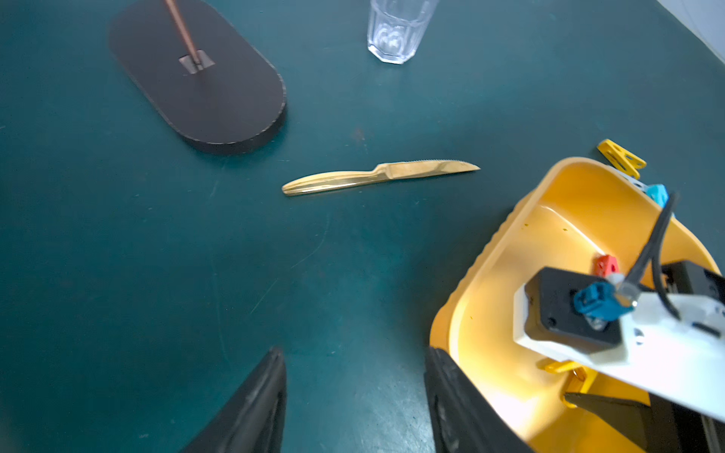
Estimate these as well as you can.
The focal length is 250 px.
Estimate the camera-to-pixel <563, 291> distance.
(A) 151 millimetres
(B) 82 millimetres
(A)
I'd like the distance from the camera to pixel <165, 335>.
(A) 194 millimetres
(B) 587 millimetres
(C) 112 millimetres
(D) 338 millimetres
(A)
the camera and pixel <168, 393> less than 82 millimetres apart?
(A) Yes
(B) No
(B)
